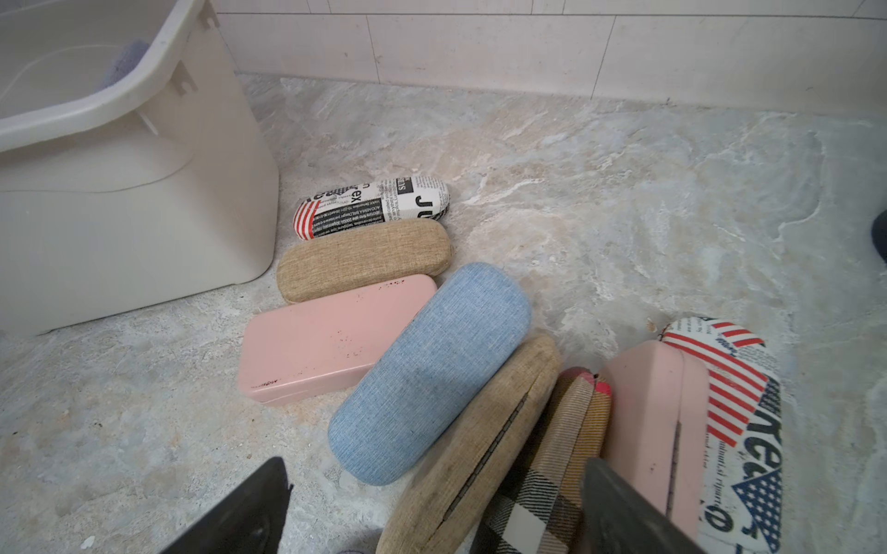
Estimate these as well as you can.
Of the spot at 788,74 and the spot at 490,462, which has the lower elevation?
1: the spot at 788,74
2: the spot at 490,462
1

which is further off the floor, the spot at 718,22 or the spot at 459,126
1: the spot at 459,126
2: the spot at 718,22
2

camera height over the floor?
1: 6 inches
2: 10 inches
2

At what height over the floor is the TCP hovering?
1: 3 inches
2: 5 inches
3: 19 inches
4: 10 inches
2

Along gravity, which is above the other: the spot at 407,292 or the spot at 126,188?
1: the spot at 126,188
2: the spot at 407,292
1

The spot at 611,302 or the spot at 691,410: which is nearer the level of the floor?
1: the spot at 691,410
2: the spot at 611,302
2

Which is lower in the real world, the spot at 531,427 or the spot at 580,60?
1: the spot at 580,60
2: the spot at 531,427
1

